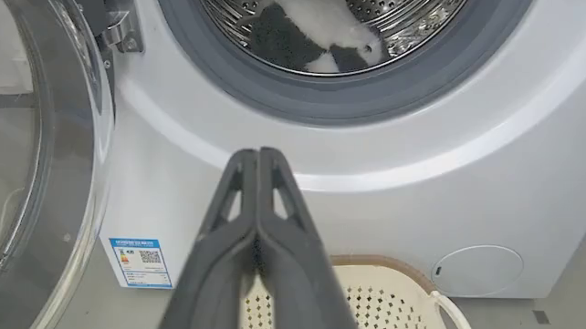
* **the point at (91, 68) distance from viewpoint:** 10 in
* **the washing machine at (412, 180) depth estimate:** 20 in
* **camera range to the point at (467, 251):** 23 in
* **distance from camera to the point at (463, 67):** 17 in
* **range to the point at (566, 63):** 17 in
